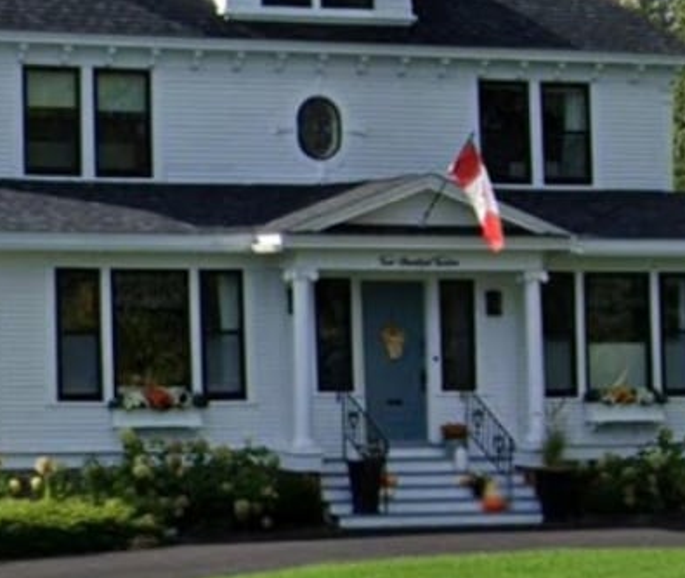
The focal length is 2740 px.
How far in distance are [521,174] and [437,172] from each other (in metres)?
1.68

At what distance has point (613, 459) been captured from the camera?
38394 mm

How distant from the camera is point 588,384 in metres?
40.0

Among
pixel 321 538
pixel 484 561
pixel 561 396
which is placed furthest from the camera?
pixel 561 396

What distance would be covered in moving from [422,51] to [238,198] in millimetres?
3741

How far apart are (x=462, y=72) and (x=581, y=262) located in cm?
353

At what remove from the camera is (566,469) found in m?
37.2

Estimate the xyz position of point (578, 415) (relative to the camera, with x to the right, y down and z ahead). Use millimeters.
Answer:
(3405, 1825, 39747)

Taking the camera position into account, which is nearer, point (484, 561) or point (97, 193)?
point (484, 561)

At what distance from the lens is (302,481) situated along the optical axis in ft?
119

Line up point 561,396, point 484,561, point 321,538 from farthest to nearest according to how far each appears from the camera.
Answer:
point 561,396, point 321,538, point 484,561

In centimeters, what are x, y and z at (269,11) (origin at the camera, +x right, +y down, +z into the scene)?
(-106, -403, 3974)

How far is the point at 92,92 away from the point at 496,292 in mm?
6489

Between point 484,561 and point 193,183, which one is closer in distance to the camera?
point 484,561

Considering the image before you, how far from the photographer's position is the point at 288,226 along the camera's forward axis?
36.9 meters

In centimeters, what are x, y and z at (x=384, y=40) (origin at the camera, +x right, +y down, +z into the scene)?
(61, -364, 4020)

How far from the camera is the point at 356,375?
3871 cm

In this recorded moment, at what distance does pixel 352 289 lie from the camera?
38.9m

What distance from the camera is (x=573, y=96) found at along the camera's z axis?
41.9m

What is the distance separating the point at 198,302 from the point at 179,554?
285 inches

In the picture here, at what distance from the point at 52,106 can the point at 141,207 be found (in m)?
1.98

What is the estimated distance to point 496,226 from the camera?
119 feet

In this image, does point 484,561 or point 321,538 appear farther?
point 321,538
